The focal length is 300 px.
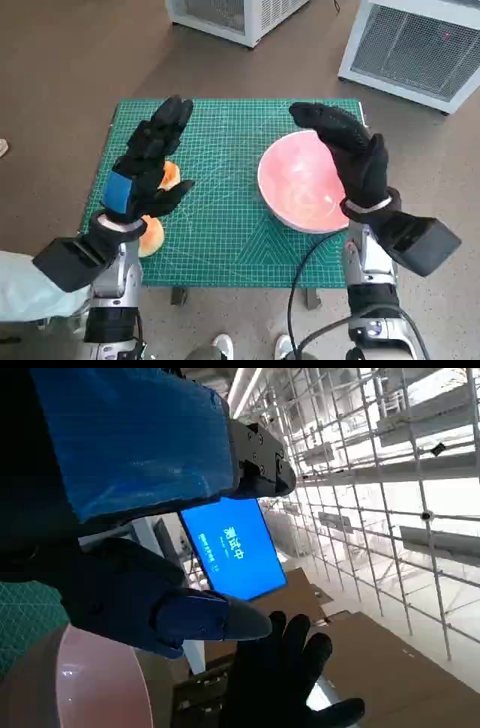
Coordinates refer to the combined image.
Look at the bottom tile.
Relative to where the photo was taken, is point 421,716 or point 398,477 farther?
point 398,477

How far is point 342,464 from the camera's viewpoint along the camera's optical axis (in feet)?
12.969

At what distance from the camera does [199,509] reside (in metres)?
1.248

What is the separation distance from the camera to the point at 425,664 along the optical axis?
2241mm

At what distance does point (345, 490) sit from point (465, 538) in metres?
1.862

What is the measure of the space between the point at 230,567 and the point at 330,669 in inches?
69.41

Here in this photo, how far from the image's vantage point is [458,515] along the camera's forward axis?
97.74 inches

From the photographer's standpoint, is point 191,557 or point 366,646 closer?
point 191,557

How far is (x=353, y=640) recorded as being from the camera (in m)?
2.781

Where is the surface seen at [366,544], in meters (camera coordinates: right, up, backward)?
(1.725, 0.071, -3.972)

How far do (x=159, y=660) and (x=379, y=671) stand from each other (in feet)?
6.468

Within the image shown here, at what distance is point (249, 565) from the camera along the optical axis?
1.327 meters

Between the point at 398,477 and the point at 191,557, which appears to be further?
the point at 398,477

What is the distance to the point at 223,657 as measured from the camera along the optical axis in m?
3.251

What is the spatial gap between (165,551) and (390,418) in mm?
2770

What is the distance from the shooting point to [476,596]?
2.660m

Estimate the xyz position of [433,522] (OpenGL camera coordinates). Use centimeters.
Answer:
(185.4, 26.4, -277.4)
